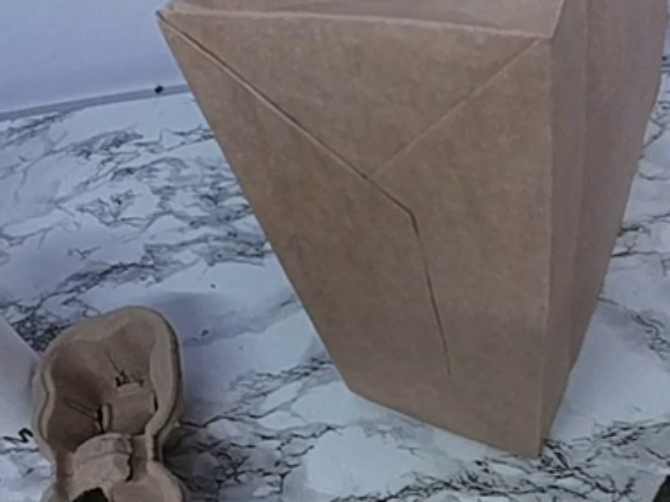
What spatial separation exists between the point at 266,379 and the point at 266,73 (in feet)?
0.852

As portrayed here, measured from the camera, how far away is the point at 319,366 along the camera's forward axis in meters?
0.386

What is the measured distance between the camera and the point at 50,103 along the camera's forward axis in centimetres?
74.3

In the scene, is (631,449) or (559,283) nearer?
(559,283)

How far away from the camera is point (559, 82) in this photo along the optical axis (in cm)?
13.0

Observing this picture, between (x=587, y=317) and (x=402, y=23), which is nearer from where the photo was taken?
(x=402, y=23)

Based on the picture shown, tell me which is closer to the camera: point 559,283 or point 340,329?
point 559,283

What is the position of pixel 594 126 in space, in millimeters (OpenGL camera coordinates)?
(86, 41, -187)

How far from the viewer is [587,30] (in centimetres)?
15.1

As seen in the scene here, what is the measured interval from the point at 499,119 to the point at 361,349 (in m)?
0.178

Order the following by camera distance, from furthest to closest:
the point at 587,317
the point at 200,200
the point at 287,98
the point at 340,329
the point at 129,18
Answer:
the point at 129,18 > the point at 200,200 > the point at 587,317 > the point at 340,329 > the point at 287,98

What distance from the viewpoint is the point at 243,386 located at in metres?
0.391

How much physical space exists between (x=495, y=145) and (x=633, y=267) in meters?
0.271

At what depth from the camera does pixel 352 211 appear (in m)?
0.204

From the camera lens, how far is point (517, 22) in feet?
0.420

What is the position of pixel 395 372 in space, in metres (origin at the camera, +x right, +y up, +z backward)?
(0.029, -0.060, -0.299)

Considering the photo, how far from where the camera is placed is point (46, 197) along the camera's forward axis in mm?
582

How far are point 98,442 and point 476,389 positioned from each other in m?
0.211

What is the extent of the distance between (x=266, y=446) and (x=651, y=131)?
36.9cm

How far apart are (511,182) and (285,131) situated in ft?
0.237

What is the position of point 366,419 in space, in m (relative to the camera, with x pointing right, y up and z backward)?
(0.018, -0.101, -0.355)

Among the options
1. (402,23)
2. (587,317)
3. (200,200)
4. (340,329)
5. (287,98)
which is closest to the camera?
(402,23)

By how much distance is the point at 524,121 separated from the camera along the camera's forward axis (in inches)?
5.35
